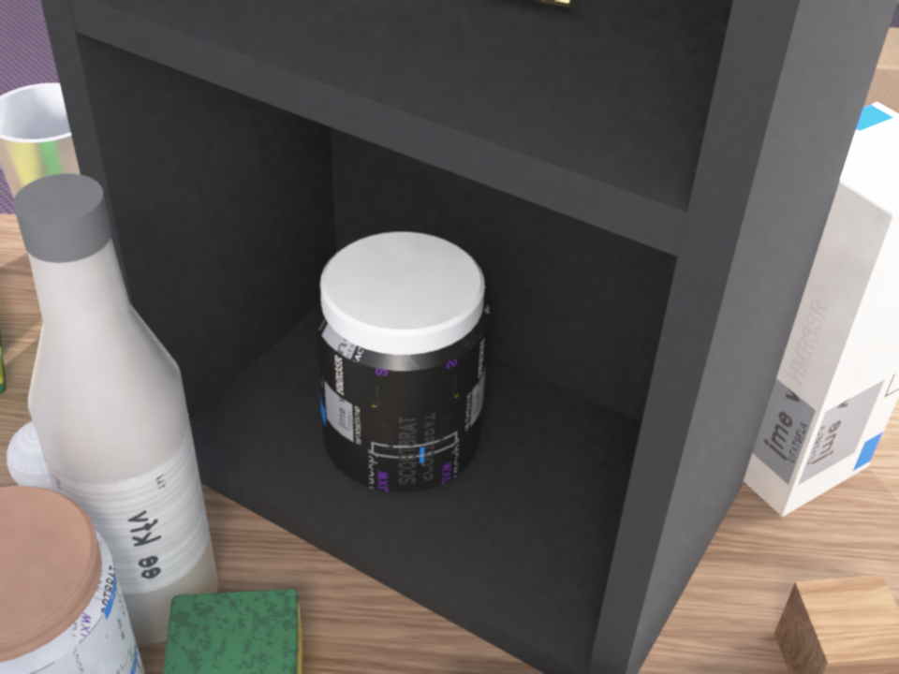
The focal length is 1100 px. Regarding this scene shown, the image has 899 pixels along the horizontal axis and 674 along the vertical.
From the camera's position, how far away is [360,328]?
1.623ft

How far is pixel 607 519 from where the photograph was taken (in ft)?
1.828

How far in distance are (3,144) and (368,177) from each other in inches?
8.55

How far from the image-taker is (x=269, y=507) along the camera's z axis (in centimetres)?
56.1

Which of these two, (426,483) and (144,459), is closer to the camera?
(144,459)

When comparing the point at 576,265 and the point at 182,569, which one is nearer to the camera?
the point at 182,569

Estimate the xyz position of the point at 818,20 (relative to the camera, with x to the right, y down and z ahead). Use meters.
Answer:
(0.100, -0.086, 0.298)

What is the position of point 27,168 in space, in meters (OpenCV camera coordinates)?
(-0.249, -0.099, 0.650)

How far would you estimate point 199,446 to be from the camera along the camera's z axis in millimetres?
585

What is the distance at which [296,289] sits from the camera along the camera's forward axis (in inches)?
25.37

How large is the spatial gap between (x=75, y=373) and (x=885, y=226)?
1.081ft

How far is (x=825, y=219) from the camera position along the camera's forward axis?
47.2cm

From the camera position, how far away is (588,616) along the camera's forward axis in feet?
1.686

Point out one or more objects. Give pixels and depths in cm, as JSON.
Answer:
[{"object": "bottle", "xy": [112, 406], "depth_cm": 41.8}]

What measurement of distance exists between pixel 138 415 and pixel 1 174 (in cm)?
193.1

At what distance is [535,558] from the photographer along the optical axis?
538mm

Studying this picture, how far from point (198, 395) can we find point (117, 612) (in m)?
0.186

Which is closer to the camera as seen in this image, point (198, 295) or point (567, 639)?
point (567, 639)
